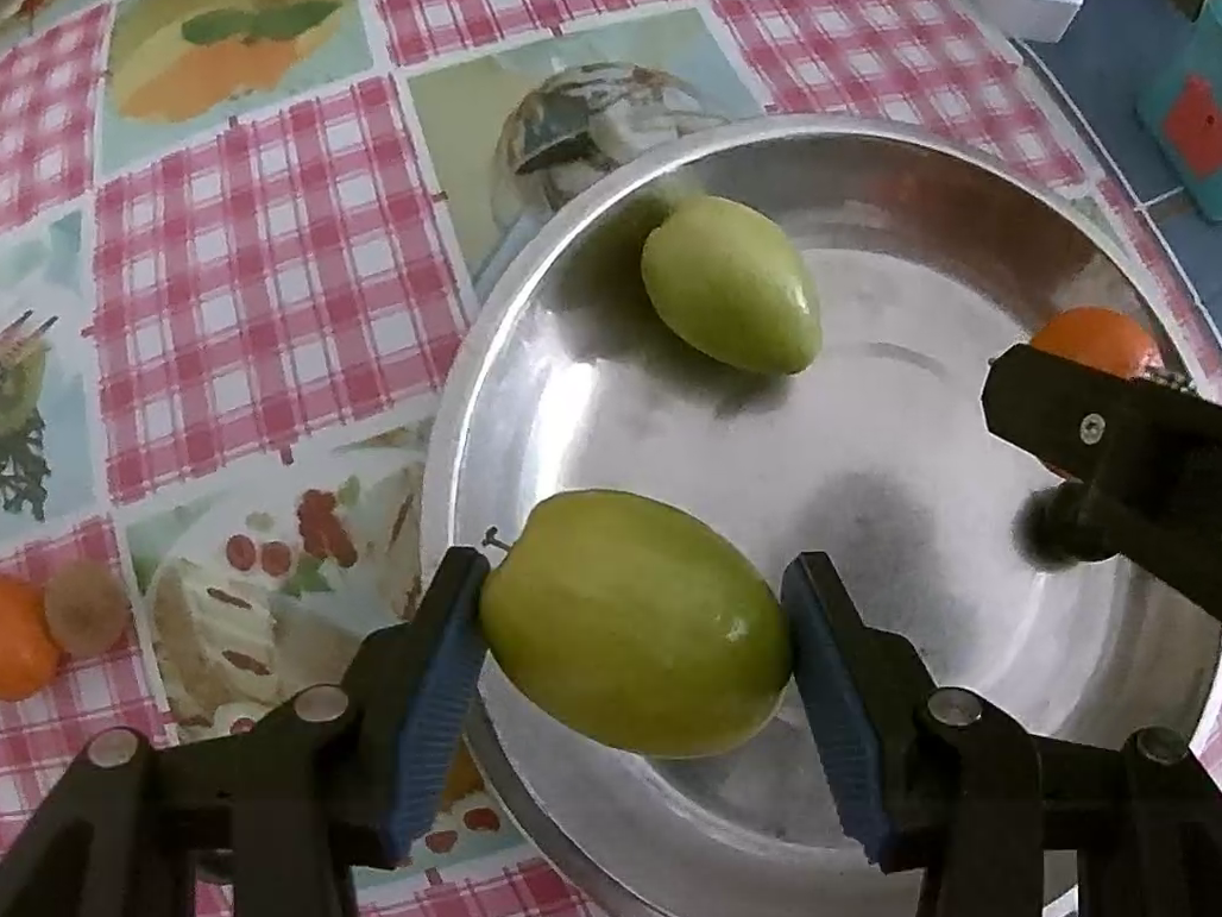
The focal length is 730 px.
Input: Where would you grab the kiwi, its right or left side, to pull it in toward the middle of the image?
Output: Right
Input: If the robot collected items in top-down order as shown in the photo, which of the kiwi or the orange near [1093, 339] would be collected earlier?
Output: The orange
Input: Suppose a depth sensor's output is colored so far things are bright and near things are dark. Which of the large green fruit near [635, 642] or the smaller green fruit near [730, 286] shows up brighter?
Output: The smaller green fruit
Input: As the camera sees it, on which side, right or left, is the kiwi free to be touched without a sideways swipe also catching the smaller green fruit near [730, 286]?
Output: Left
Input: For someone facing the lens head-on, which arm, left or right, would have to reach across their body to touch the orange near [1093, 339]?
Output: Right
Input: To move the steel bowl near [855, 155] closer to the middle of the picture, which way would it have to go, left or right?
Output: Left
